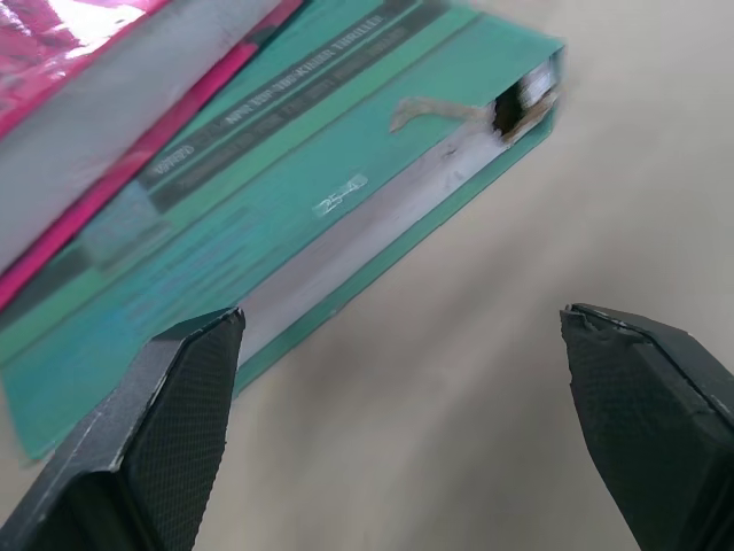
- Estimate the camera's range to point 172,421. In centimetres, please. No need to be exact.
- It's about 7 centimetres away.
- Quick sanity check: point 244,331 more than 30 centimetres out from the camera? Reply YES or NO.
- NO
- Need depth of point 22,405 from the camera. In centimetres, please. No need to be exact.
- The camera is 12 centimetres from point 22,405.
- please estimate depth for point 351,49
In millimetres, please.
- Estimated at 154 millimetres.
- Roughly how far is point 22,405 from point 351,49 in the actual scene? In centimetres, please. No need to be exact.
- Around 15 centimetres, point to point.
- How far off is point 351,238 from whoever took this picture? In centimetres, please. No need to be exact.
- Around 13 centimetres.
